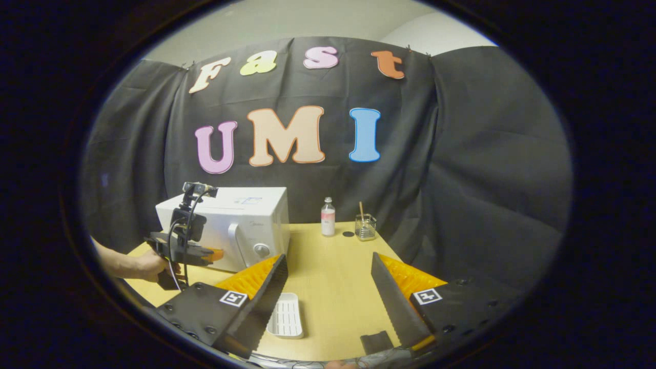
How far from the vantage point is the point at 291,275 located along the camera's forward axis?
44.1 centimetres

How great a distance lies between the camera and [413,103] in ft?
2.22

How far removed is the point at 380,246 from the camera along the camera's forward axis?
61.5 cm

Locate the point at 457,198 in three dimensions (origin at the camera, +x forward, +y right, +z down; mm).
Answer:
(595, 613, 54)

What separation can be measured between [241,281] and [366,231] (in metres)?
0.64

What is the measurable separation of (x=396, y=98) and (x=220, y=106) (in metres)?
0.95

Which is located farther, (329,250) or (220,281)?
(329,250)

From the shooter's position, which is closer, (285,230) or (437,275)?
(285,230)

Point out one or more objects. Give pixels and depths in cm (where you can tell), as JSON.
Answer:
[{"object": "small white ribbed rectangular tray", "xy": [286, 316]}, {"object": "stick", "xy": [362, 210], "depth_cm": 73.9}, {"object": "light wooden desk", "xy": [333, 287], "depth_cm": 39.5}, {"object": "small clear bottle", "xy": [327, 217]}]

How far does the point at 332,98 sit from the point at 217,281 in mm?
973

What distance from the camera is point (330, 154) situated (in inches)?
30.14

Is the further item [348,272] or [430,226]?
[430,226]

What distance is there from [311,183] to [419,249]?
0.83m

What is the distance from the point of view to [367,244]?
63.8cm

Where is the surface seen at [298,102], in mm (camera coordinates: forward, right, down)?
(685, -146, -472)

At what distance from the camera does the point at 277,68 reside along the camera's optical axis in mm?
629

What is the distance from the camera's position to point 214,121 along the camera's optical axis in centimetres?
66.4

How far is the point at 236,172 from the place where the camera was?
74.8 cm
